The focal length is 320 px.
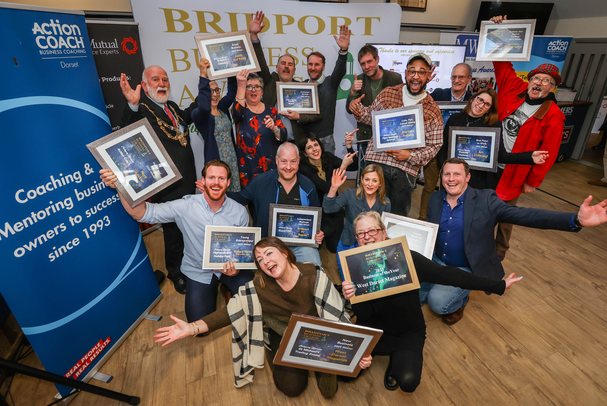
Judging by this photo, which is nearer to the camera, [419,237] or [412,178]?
[419,237]

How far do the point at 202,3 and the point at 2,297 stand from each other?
3689 mm

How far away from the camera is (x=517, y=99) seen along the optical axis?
131 inches

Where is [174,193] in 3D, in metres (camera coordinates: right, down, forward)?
(-1.27, -0.10, 3.11)

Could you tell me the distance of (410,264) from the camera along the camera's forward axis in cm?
199

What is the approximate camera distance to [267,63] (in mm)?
4559

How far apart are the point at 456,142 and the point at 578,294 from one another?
6.20ft

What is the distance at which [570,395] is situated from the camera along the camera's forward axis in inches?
87.1

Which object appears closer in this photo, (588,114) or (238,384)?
(238,384)

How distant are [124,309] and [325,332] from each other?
5.90 ft

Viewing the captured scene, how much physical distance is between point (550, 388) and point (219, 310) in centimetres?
239

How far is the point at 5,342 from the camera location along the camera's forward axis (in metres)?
2.47

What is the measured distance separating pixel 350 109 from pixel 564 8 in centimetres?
598

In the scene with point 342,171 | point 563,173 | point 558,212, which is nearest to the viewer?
point 558,212

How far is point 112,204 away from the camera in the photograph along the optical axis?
2.40 metres

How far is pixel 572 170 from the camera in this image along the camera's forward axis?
6.14 meters

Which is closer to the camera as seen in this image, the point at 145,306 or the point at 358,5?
the point at 145,306

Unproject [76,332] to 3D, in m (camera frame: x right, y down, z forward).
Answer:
(-1.56, 0.89, 2.17)

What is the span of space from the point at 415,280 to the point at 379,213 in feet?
3.57

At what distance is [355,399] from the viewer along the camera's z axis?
221 cm

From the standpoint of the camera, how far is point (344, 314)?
2064 mm

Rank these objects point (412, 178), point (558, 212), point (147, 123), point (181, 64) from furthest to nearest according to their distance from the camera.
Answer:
point (181, 64) → point (412, 178) → point (147, 123) → point (558, 212)

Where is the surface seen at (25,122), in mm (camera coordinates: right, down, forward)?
(-1568, -451, 1782)
